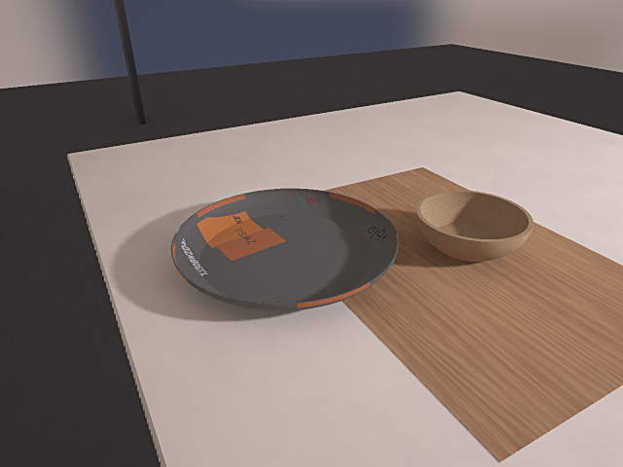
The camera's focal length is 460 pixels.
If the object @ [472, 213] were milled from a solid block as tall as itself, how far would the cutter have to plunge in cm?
2.5 cm
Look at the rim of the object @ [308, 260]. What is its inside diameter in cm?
17.7 cm
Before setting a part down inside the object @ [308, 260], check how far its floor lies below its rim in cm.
1.8 cm
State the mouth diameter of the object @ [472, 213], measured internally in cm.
8.5 cm
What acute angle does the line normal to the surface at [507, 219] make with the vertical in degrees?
62°
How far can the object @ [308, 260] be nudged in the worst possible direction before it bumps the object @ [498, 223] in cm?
1.9 cm
